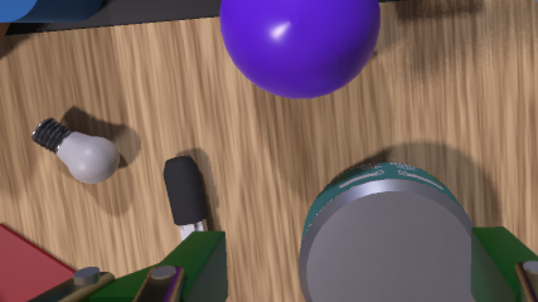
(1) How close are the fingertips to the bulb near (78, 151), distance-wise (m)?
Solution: 0.160 m
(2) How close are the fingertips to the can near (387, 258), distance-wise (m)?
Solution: 0.100 m
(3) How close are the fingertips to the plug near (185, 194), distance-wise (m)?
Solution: 0.135 m
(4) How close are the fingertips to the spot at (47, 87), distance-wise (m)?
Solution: 0.193 m
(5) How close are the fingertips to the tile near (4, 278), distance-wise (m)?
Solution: 0.225 m
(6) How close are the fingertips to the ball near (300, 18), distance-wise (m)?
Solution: 0.084 m
